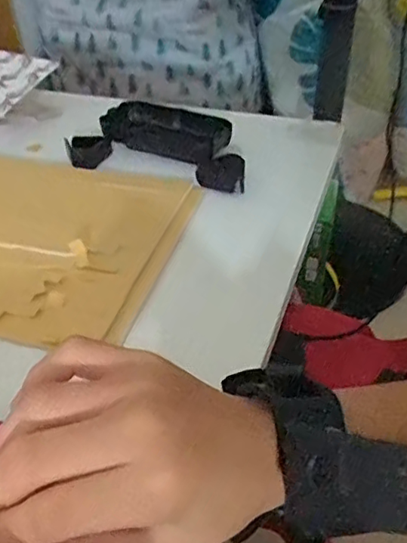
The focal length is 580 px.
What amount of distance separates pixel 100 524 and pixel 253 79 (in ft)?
4.674

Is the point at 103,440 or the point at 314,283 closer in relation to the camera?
the point at 103,440

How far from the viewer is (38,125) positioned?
0.564m

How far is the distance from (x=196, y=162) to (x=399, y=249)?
0.758 metres

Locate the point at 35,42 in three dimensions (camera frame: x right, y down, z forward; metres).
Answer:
(-0.382, -0.515, 1.394)

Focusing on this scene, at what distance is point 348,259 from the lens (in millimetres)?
1166

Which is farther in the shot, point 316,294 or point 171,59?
point 171,59

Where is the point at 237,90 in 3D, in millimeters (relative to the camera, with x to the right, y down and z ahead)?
(76, -398, 1348)

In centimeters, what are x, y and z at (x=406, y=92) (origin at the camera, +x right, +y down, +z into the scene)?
(48.9, -42.5, 145.6)

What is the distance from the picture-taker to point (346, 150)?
145.6 centimetres

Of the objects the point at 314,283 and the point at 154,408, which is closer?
the point at 154,408

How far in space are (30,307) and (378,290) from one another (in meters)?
0.923

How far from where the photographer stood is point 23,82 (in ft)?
1.804

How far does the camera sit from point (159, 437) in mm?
190

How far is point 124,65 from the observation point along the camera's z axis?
1332 millimetres

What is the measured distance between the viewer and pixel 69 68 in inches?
54.59

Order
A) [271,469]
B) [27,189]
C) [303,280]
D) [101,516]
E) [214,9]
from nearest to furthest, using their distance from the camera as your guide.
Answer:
[101,516], [271,469], [27,189], [303,280], [214,9]

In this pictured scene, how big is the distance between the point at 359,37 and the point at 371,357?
2.941 ft

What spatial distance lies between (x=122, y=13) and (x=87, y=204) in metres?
0.912

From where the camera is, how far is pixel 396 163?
1.454 meters

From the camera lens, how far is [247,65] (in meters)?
1.381

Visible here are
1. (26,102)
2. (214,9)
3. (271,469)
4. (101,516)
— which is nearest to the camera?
(101,516)

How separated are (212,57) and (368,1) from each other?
0.334m
